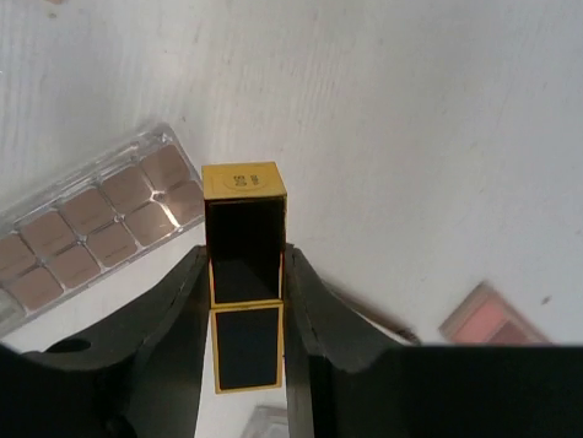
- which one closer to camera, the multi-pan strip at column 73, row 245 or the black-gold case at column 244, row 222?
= black-gold case
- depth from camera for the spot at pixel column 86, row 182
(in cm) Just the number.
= 22
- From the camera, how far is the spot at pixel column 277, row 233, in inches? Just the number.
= 5
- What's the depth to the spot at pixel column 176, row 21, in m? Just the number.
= 0.22
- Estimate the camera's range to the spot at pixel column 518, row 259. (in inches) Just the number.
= 13
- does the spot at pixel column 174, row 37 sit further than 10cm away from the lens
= Yes
